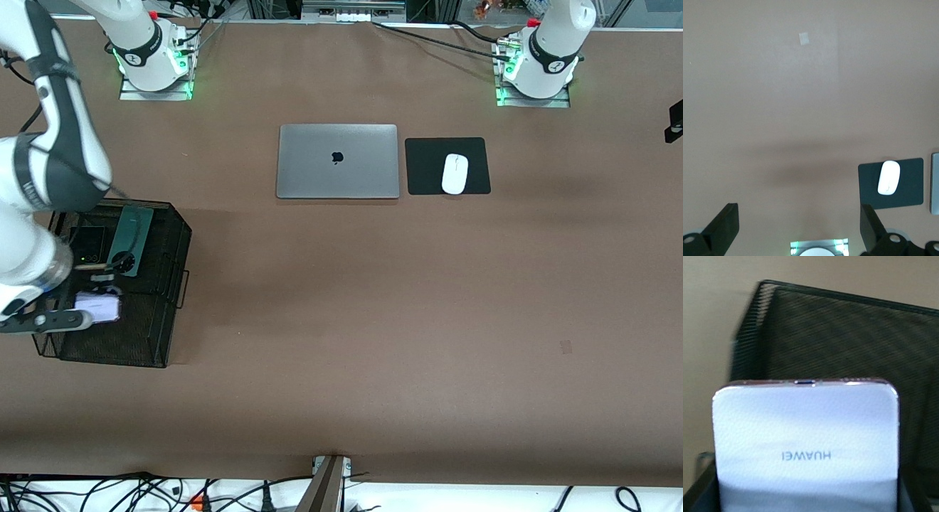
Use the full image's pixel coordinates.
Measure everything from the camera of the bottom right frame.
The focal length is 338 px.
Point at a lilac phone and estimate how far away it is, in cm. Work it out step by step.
Position in the image: (806, 469)
Edge pixels: (717, 472), (898, 472)
Apparent span = 898 - 717 = 181 px
Physical span: about 7.1 cm
Distance = focal length * physical span / apparent span = 338 * 7.1 / 181 = 13.3 cm
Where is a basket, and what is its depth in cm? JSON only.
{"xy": [885, 348], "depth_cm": 36.8}
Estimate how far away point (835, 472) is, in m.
0.131
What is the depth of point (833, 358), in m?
0.367
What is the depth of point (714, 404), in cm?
12.7
